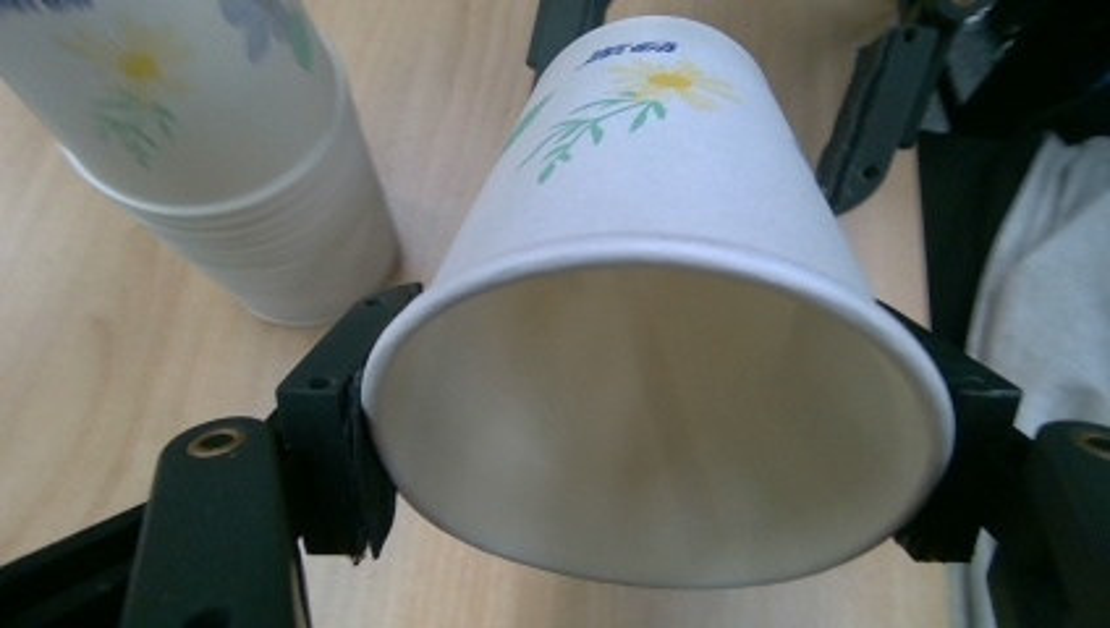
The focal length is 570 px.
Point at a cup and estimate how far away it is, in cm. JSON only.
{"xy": [187, 95], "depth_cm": 11.5}
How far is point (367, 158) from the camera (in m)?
0.187
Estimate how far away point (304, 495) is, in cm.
6.9
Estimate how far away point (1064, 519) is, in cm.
5.2
